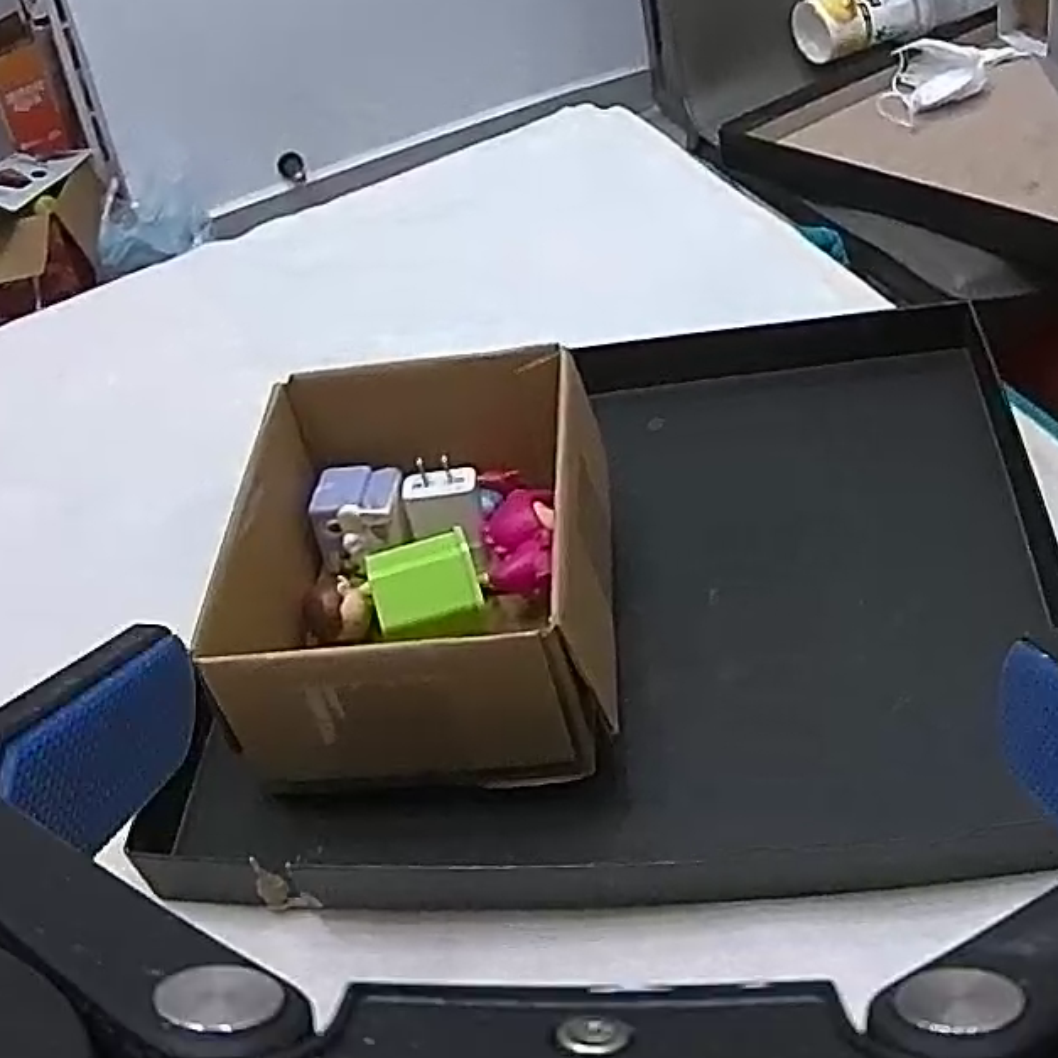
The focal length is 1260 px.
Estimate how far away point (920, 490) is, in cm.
64.3
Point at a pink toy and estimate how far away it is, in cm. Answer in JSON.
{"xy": [515, 542], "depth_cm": 60.1}
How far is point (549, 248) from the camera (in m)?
0.918
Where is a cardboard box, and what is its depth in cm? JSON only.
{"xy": [495, 709], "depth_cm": 48.9}
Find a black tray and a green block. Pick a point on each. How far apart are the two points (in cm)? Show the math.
Black tray: at (832, 542), depth ≈ 62.4 cm
Green block: at (421, 588), depth ≈ 56.6 cm
Difference across the image ≈ 20.0 cm
Depth difference = 62.4 - 56.6 = 5.8 cm
Straight-line distance = √(difference across the image² + depth difference²) = √(20.0² + 5.8²) = 20.8 cm
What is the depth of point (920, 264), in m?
0.860
